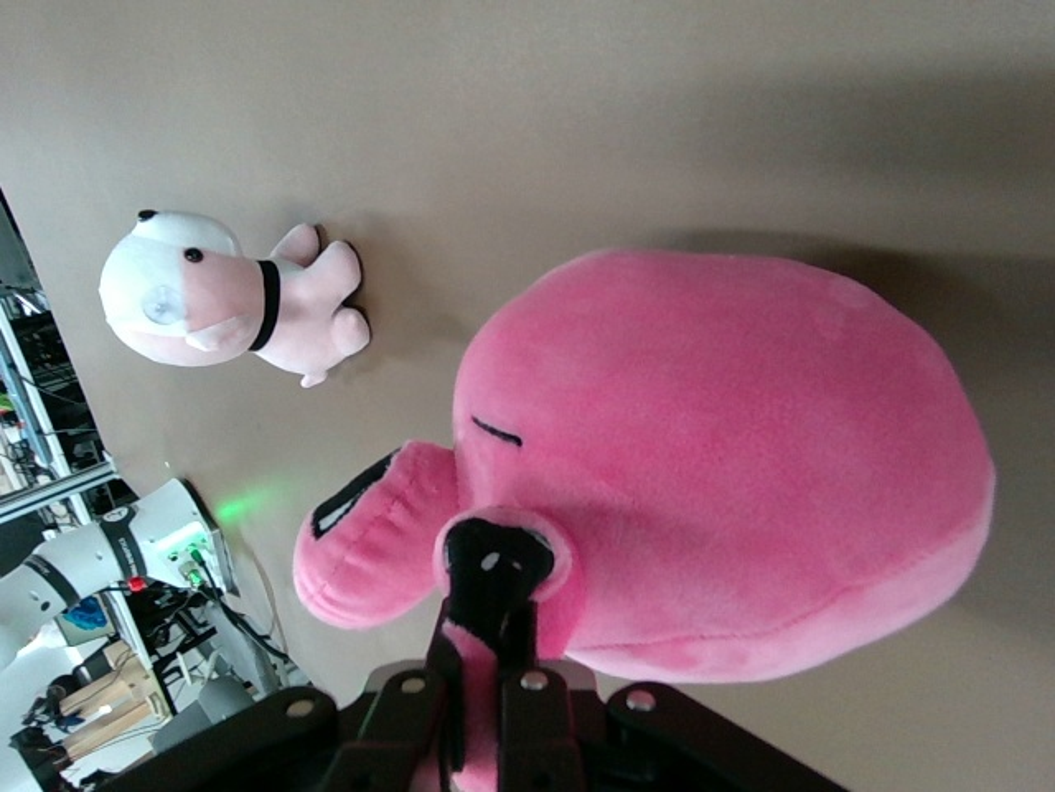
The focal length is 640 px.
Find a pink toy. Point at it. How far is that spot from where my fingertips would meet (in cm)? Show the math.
Where the fingertips would meet: at (489, 631), depth ~ 16.4 cm
Pink toy: at (742, 454), depth ~ 17.5 cm
Forward = object depth - fingertip depth = 17.5 - 16.4 = 1.1 cm
Right of the fingertips ~ 6.9 cm
Down from the fingertips ~ -4.4 cm
Straight-line distance = sqrt(forward**2 + right**2 + down**2) = sqrt(1.1**2 + 6.9**2 + (-4.4)**2) = 8.3 cm
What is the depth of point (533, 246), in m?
0.39
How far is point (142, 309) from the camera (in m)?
0.42
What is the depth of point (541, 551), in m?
0.15
